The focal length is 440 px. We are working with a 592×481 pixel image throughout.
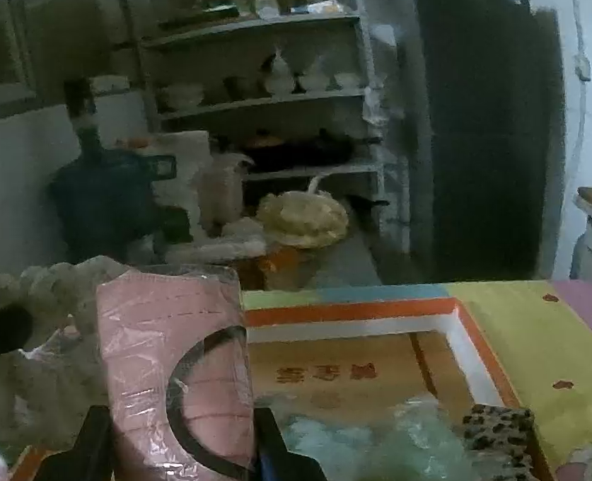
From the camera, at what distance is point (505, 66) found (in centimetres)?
162.0

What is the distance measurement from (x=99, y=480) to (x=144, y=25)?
6.748ft

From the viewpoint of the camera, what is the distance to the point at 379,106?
1.828m

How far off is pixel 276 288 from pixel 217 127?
129.3cm

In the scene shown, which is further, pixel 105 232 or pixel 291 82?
pixel 291 82

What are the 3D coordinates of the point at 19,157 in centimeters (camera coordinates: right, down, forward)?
(-63.1, -21.9, 86.5)

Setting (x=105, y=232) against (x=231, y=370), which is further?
(x=105, y=232)

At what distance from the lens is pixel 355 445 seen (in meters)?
0.215

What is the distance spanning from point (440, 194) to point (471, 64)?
1.896ft

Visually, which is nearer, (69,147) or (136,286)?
(136,286)

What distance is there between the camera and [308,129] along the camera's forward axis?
2.151 meters

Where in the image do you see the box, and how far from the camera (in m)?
[349,310], 0.348 m

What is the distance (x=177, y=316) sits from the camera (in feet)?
0.355

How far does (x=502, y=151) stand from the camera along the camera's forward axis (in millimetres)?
1773

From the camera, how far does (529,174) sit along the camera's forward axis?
1827 mm

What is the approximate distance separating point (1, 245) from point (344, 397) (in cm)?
81.2

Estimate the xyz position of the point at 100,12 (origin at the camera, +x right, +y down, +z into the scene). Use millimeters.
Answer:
(-796, -1074, 1644)

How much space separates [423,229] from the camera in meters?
2.021

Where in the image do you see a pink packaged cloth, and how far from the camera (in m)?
(180, 387), 0.098 m
